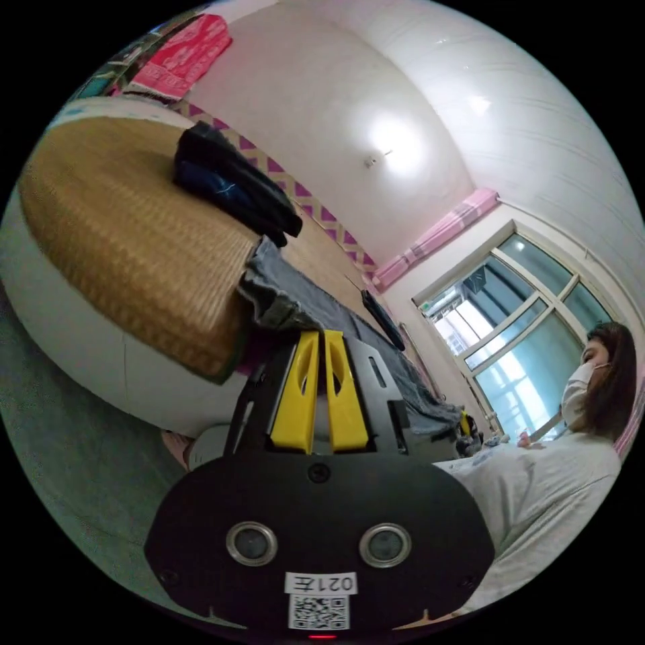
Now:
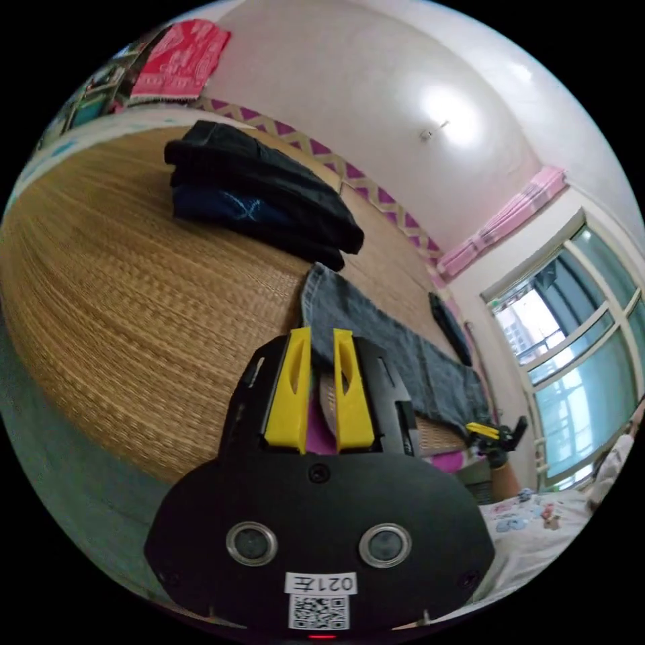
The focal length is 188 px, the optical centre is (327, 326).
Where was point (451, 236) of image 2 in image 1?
[385, 251]
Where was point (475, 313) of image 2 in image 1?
[407, 315]
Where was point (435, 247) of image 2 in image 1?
[371, 262]
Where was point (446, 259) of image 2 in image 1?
[380, 271]
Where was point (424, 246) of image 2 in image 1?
[361, 261]
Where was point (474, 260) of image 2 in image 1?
[405, 271]
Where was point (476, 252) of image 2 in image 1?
[408, 264]
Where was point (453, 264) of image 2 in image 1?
[386, 276]
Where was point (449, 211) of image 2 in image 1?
[384, 229]
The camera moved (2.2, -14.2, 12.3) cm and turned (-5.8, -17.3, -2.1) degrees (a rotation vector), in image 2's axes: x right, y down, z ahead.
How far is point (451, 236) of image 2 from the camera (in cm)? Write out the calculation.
In image 1: (385, 251)
Lens distortion: too large to triangulate
Depth ≈ 205.9 cm
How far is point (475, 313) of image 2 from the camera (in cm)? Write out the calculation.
In image 1: (407, 315)
Lens distortion: too large to triangulate
Depth ≈ 175.1 cm
